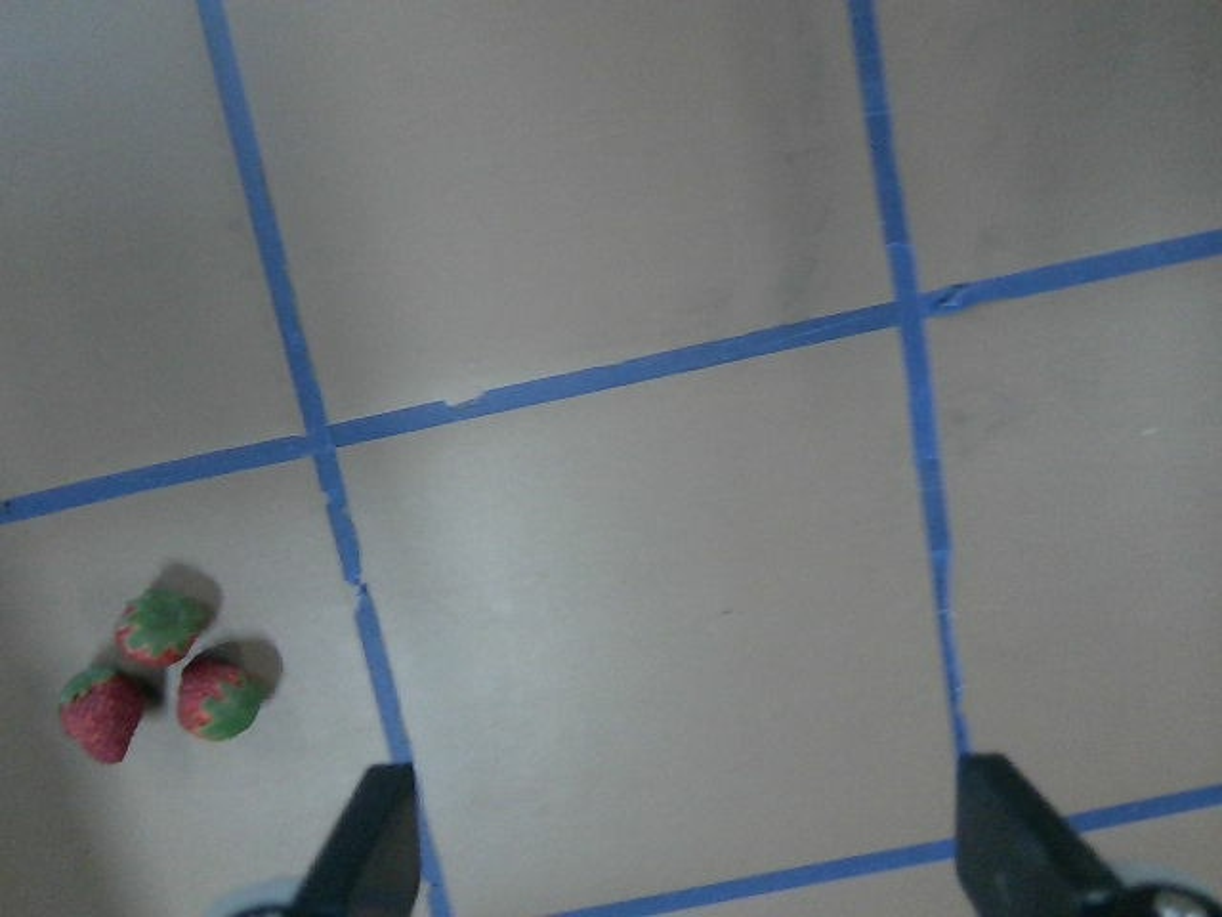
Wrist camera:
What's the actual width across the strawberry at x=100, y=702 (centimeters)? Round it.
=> 3 cm
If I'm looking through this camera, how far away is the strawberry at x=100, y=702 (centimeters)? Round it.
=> 36 cm
